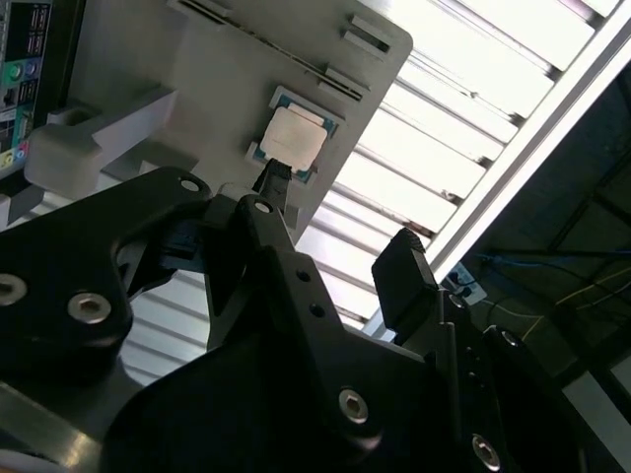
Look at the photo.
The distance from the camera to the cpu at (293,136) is 12 inches.
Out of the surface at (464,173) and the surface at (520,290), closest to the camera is the surface at (464,173).
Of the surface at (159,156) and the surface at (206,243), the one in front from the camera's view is the surface at (206,243).
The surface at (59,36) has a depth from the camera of 11 inches.
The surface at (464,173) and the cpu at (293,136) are 6 inches apart.
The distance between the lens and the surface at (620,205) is 47 inches.
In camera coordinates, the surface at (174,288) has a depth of 16 inches.
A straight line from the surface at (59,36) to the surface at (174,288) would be 9 inches long.
